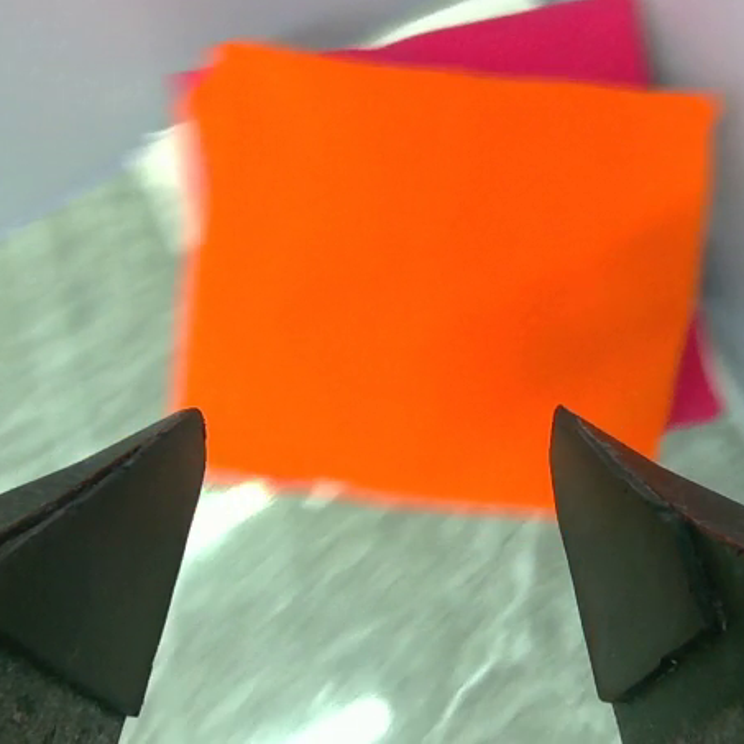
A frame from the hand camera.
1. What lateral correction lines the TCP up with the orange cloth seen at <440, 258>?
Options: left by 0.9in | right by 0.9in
right by 0.9in
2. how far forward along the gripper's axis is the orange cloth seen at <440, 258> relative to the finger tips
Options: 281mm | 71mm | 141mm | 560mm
141mm
